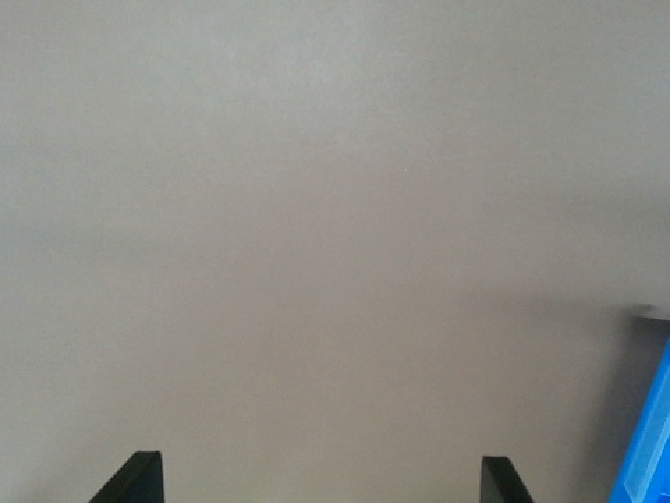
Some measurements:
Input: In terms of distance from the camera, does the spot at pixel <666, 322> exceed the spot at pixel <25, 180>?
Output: No.
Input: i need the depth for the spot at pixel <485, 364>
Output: 0.584 metres.
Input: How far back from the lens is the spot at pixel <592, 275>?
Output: 0.535 metres.
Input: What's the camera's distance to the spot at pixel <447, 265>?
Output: 0.569 metres.
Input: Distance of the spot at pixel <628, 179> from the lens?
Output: 0.508 metres.
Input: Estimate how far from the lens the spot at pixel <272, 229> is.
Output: 0.607 metres.
